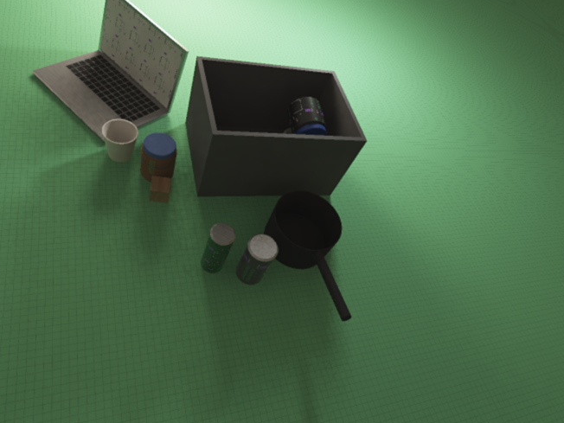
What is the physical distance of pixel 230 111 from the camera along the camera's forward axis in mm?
1141

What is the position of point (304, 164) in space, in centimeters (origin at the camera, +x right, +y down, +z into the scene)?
(5.4, -11.5, 101.4)

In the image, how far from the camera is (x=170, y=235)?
3.052 ft

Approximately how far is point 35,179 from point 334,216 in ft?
2.304

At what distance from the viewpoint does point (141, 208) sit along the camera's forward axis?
3.103 ft

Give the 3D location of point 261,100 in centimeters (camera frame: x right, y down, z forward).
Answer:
(-5.7, -30.8, 113.8)

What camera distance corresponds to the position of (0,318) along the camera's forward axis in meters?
0.722

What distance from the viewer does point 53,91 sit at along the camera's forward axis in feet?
3.447

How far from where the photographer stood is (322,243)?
3.448 feet

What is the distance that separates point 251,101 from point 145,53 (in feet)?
1.022

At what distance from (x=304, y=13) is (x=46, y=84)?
1.095 m

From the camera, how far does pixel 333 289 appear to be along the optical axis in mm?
853

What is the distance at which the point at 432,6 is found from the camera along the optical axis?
218.1 cm

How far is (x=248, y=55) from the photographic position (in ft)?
4.691

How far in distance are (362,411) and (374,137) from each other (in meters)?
0.866

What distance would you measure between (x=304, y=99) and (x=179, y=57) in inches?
13.21

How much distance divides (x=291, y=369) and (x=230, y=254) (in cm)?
28.7

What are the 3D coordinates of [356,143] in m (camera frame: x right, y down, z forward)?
(0.179, -0.164, 0.994)
